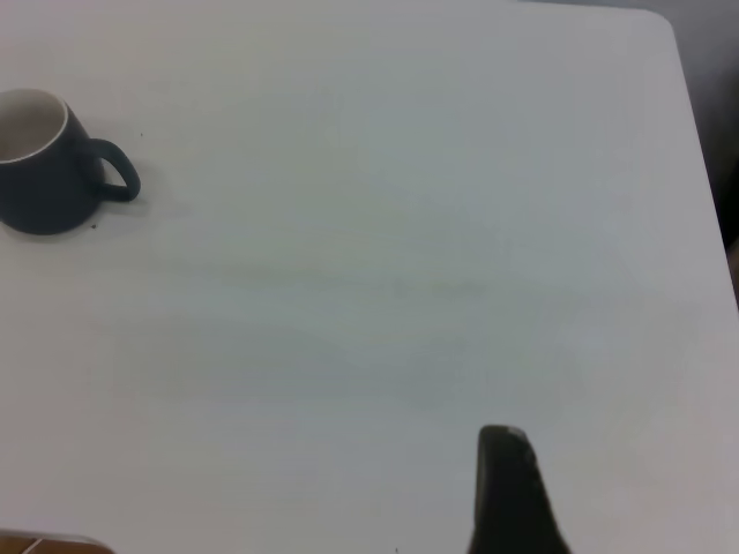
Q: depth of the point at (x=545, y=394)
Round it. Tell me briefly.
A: Roughly 0.51 m.
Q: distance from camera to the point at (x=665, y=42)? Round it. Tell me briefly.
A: 0.71 m, roughly.
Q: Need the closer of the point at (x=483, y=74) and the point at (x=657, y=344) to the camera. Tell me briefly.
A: The point at (x=657, y=344), it seems.
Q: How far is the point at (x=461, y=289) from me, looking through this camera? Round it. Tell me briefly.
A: 0.56 m, roughly.
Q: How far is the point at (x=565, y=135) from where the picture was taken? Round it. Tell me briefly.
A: It's 0.65 m away.
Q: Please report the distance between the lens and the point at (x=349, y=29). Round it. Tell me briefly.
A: I'd say 0.72 m.
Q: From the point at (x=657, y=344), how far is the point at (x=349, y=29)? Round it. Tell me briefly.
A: Best guess: 0.43 m.
